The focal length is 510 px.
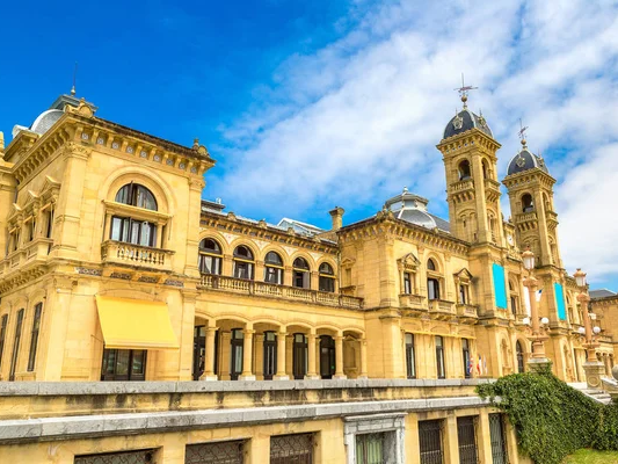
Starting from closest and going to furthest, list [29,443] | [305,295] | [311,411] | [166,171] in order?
[29,443], [311,411], [166,171], [305,295]

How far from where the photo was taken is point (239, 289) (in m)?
27.1

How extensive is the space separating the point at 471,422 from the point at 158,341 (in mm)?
11664

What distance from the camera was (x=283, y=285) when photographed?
28.9m

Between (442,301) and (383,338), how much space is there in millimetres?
6252

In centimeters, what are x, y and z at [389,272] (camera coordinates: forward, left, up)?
(3254, -509, -255)

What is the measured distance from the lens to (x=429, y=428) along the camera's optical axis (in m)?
14.8

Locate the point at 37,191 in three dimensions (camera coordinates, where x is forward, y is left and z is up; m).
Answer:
(22.46, 11.70, 1.72)

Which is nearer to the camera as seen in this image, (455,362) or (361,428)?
(361,428)

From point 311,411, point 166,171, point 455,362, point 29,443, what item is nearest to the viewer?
point 29,443

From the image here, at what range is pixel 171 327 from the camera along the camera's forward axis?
20747 mm

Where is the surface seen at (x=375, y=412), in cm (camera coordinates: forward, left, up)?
(1327, -172, -467)

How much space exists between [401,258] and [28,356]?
2211cm

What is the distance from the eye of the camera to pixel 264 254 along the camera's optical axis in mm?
31057

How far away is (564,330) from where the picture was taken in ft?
164

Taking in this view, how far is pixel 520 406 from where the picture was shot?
709 inches

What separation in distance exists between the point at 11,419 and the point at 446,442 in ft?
37.3

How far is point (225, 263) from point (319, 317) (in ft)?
20.9

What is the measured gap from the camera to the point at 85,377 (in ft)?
61.4

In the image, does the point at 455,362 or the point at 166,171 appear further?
the point at 455,362

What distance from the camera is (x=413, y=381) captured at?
49.4 ft

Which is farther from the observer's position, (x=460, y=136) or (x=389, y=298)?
(x=460, y=136)

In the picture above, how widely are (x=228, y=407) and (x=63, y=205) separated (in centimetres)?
1260
